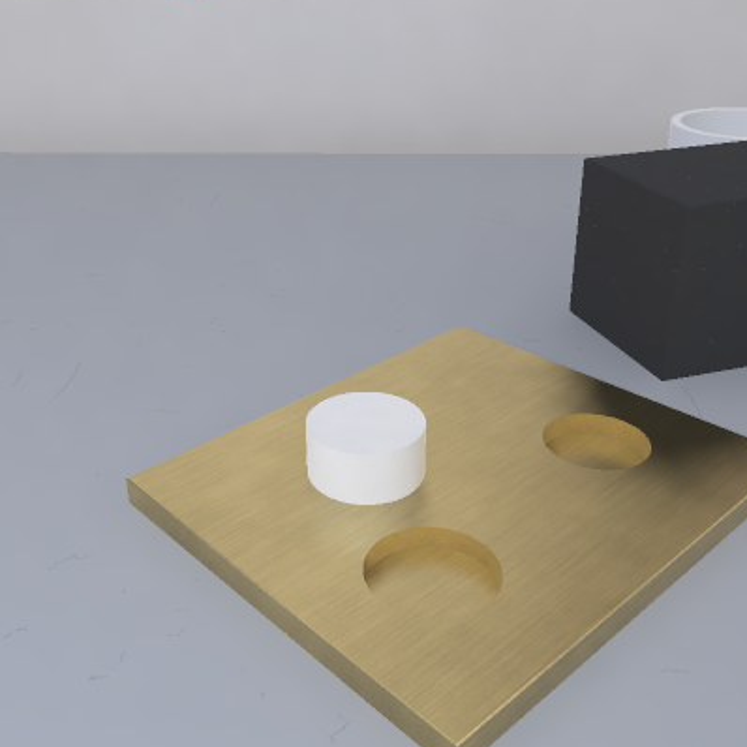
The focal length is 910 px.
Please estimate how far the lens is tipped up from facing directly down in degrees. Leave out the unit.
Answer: 62
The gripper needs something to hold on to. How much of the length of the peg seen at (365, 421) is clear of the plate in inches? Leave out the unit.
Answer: 0.8
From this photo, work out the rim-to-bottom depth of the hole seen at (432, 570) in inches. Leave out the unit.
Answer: 0.3
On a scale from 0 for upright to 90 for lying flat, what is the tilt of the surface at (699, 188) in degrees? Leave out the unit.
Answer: 90
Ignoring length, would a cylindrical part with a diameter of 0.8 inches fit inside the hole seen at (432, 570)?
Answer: yep
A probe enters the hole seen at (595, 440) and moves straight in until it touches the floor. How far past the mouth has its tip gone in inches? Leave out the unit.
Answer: 0.4
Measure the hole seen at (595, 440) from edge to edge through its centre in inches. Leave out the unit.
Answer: 1.5
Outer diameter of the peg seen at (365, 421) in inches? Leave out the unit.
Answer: 1.7
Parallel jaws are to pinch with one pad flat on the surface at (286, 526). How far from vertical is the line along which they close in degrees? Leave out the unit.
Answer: 0
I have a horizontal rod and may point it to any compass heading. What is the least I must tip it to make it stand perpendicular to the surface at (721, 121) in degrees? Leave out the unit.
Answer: 1
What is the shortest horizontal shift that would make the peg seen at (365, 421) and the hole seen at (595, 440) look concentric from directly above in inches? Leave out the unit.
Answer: 3.5
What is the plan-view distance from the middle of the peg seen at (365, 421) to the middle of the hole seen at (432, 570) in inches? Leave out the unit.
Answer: 2.3
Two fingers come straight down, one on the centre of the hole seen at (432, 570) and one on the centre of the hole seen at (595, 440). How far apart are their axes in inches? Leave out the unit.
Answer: 3.9
